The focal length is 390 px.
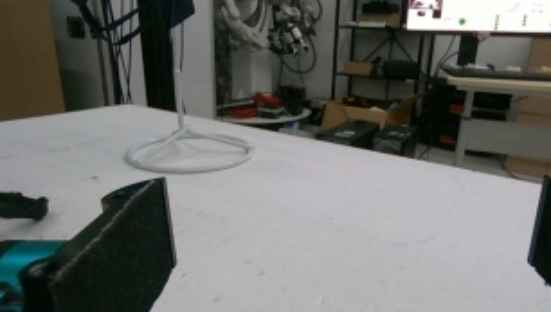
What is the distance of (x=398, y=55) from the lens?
317.1cm

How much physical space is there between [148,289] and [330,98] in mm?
3503

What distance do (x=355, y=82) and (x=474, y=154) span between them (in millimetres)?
1206

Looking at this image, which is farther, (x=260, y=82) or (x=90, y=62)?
(x=260, y=82)

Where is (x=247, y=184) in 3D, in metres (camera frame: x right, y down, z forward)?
(-0.025, 0.027, 0.363)

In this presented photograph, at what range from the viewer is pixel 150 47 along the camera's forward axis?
160.5 centimetres

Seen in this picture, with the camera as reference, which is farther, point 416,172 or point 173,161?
point 173,161

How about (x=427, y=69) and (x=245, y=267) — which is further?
(x=427, y=69)

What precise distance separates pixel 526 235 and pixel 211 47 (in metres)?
2.633

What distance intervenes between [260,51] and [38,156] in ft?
9.517

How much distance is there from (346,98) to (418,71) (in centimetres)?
56.2

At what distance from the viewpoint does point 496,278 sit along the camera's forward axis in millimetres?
220

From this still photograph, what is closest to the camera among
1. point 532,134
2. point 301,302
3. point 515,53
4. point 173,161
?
point 301,302

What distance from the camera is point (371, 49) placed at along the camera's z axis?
329.1 centimetres

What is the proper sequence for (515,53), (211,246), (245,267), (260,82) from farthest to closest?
(260,82) → (515,53) → (211,246) → (245,267)

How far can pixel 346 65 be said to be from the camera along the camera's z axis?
3215mm

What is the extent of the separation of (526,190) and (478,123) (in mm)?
1500

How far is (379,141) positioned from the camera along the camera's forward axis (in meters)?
1.794

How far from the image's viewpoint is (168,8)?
35.3 cm

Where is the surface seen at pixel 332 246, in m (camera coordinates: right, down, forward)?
(0.038, 0.061, 0.258)

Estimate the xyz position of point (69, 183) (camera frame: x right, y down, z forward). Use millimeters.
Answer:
(-184, 25, 367)

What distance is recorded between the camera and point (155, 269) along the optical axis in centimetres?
8.7

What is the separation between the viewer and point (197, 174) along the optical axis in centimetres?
39.0
